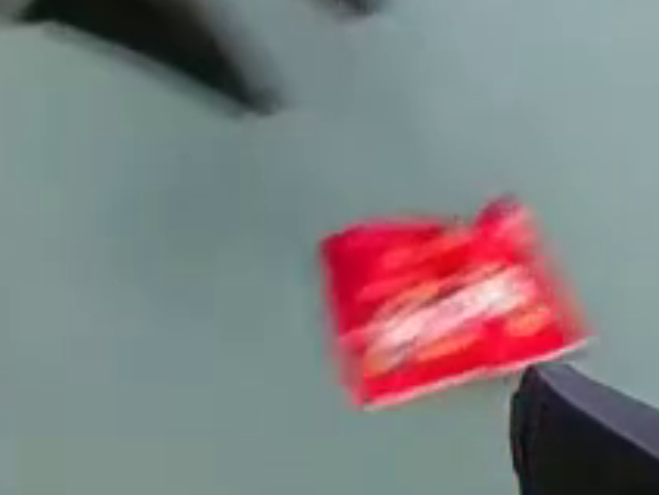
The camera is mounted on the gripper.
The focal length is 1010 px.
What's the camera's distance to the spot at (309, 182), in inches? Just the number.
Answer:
16.8
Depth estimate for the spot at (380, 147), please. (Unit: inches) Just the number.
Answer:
17.1
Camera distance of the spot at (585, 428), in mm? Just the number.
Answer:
95
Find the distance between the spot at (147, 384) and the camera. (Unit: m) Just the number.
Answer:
0.377
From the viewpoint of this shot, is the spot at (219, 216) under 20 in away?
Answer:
yes
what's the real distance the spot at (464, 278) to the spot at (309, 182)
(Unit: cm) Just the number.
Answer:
7.7
